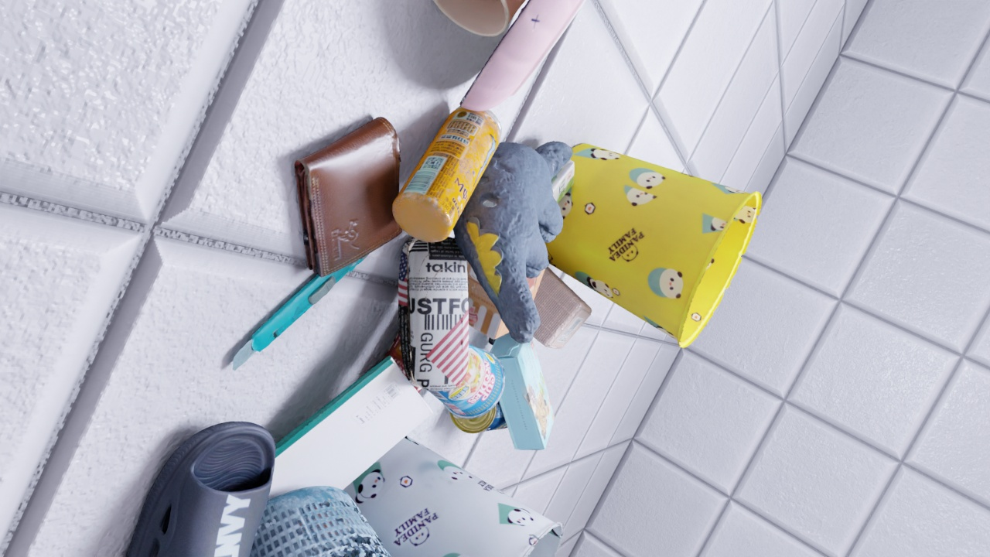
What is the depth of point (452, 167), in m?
0.64
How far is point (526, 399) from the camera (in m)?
1.02
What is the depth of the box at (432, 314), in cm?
76.0
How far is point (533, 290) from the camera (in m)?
1.09
